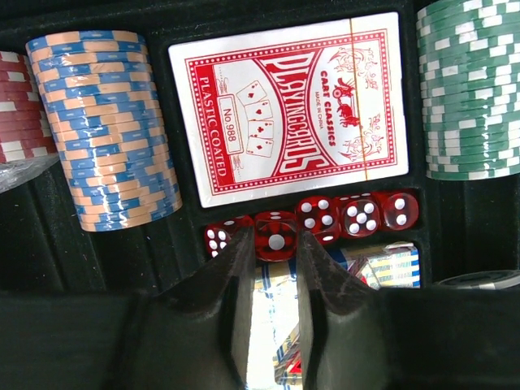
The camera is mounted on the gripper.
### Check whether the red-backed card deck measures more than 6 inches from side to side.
no

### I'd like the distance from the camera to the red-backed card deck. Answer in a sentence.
From the look of it, the red-backed card deck is 5.5 inches from the camera.

